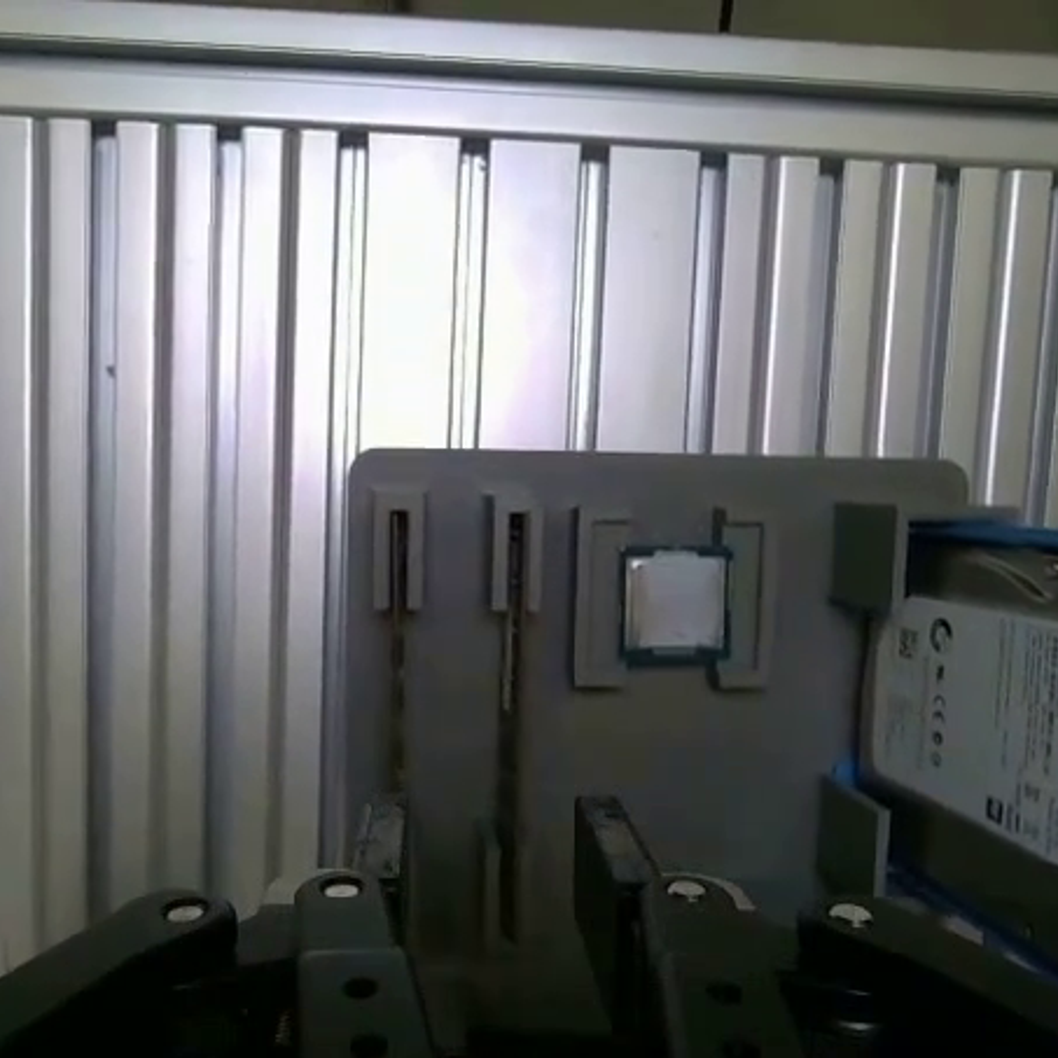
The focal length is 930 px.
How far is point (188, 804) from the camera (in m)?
0.31
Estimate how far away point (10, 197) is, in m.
0.29
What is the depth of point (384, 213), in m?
0.30
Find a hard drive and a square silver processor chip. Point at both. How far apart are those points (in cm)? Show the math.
Hard drive: pixel (1019, 671), depth ≈ 23.1 cm
Square silver processor chip: pixel (671, 585), depth ≈ 29.1 cm
Gap across the image ≈ 7.6 cm
Depth gap = 29.1 − 23.1 = 6.0 cm
Distance = √(gap across the image² + depth gap²) = √(7.6² + 6.0²) = 9.7 cm
